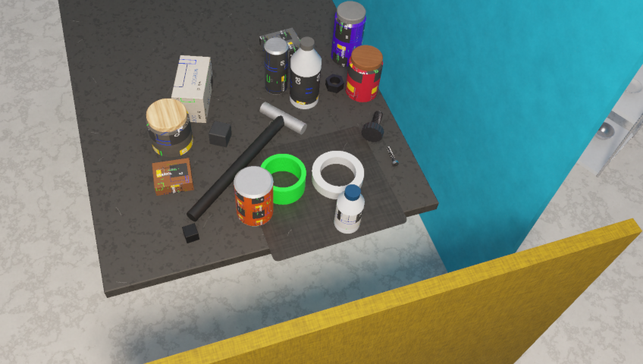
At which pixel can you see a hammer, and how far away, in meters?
(247, 156), 1.298 meters

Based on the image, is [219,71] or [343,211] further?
[219,71]

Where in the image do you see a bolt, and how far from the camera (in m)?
(374,128), 1.332 m

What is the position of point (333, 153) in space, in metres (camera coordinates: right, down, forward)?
(0.025, -0.061, 1.315)

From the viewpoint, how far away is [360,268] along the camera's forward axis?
207.7cm

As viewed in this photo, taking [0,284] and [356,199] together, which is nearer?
[356,199]

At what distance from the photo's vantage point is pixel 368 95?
1414 mm

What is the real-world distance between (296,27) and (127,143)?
53.1 centimetres

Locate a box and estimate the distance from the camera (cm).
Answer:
(194, 86), 132.7 cm

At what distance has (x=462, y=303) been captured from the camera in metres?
0.75

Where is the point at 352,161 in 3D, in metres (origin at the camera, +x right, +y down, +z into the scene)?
(0.067, -0.043, 1.305)

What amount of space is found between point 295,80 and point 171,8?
0.46 metres

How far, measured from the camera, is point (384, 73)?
2.21 m

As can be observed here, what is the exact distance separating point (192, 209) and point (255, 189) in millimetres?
153

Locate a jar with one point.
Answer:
(347, 31)

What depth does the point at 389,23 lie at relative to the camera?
206.4cm

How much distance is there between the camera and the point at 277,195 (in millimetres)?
1235

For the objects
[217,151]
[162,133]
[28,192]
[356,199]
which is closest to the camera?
[356,199]

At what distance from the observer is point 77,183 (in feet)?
7.22

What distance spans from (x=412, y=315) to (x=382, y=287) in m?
1.33

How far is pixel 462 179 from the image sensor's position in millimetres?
1823
